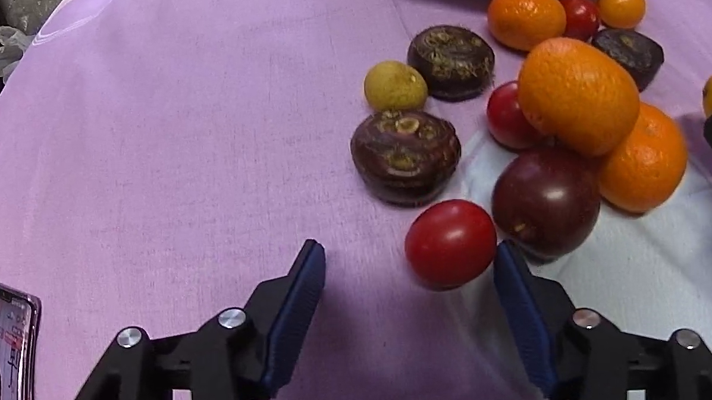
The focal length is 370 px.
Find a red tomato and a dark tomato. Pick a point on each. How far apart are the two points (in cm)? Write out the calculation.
Red tomato: pixel (449, 241), depth ~ 11.0 cm
Dark tomato: pixel (544, 202), depth ~ 11.1 cm
Offset in the image plane ~ 3.3 cm
Depth offset = 11.1 - 11.0 = 0.1 cm
Straight-line distance = sqrt(offset in the image plane**2 + depth offset**2) = sqrt(3.3**2 + 0.1**2) = 3.3 cm
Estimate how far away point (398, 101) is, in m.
0.153
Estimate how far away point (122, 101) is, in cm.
17.8
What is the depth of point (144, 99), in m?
0.178
